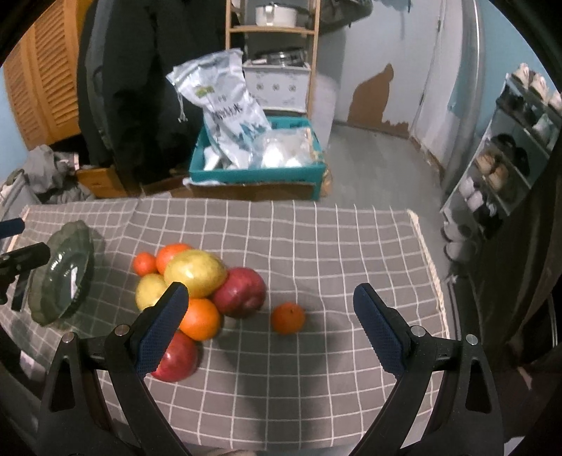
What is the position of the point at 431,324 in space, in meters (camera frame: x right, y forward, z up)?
(0.255, 0.251, -0.156)

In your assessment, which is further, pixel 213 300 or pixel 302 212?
pixel 302 212

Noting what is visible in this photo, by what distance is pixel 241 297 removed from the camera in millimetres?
260

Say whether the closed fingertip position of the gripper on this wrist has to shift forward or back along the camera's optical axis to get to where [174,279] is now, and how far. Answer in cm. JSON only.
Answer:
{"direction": "forward", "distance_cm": 10.4}

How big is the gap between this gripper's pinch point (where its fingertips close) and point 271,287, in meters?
0.197

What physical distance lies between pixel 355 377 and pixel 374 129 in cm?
173.6

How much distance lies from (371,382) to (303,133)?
505 mm

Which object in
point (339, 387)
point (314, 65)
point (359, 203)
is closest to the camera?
point (339, 387)

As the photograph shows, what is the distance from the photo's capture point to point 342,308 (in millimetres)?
302

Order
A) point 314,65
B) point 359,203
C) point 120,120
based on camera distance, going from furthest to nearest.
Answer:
point 359,203, point 314,65, point 120,120

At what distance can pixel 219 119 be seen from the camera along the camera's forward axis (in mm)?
496

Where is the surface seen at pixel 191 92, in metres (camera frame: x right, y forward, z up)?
(-0.196, 0.431, 0.329)

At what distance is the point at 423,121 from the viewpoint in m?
1.246

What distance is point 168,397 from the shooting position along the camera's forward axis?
0.194 metres

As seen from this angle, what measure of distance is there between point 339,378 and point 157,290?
0.270m

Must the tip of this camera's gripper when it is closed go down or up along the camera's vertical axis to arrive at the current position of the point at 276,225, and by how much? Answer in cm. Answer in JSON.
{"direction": "up", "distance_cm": 4.0}

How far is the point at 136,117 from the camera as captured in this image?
0.492m

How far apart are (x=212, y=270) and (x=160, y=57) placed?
593mm

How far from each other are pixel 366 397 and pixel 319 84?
113.4 centimetres

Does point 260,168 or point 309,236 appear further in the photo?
point 260,168

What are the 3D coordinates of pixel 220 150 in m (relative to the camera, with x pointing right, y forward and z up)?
(-0.144, 0.573, 0.215)

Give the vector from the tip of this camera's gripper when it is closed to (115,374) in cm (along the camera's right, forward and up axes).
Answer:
(-5.0, -8.7, -1.0)

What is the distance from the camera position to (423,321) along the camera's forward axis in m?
0.258

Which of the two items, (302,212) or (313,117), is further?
(313,117)

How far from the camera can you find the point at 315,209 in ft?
1.292

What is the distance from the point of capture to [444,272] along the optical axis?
729 mm

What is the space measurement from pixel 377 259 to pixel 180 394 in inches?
14.74
